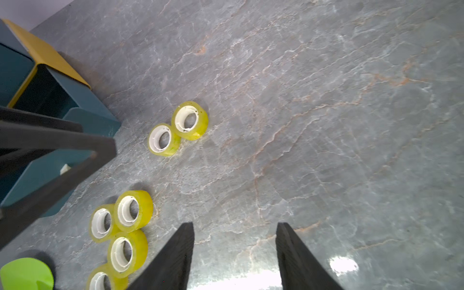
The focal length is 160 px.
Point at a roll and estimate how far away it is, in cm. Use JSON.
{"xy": [189, 108], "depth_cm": 22.6}
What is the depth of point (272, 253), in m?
0.176
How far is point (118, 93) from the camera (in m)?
0.290
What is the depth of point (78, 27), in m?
0.369
